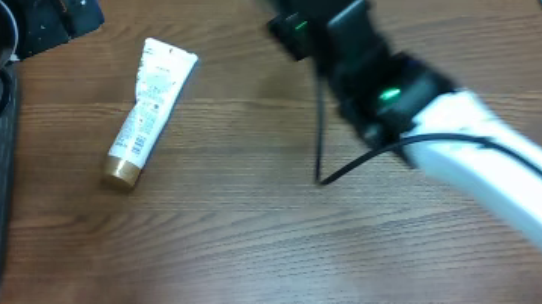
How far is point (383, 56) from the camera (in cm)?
59.5
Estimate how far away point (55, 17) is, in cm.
49.4
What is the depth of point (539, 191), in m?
0.473
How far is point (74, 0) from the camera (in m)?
0.511
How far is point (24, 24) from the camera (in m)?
0.487
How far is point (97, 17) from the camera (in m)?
0.515
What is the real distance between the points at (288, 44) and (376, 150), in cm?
18.2
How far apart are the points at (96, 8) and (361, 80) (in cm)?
22.7
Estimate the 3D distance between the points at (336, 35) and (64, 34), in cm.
21.2
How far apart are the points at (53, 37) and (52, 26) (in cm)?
0.8
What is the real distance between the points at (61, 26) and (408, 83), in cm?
27.6
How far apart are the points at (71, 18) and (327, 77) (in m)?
0.231
